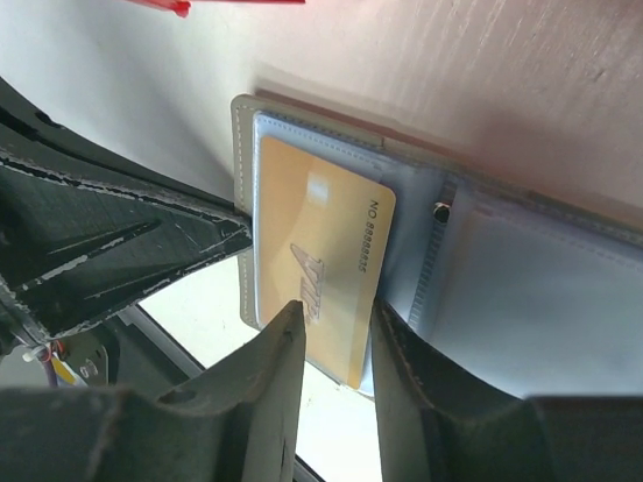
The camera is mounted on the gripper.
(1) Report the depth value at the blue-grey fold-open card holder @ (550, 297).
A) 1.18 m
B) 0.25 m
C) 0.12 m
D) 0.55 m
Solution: C
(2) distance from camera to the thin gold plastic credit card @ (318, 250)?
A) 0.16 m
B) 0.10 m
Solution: A
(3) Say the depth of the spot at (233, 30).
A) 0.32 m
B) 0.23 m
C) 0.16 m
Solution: C
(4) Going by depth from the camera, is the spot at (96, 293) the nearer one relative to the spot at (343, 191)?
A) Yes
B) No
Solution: B
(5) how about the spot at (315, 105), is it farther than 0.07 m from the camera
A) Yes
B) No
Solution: A
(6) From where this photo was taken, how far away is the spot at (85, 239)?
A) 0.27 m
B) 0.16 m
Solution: B
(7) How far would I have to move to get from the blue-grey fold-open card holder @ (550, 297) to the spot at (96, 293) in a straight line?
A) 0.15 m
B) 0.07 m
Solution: A
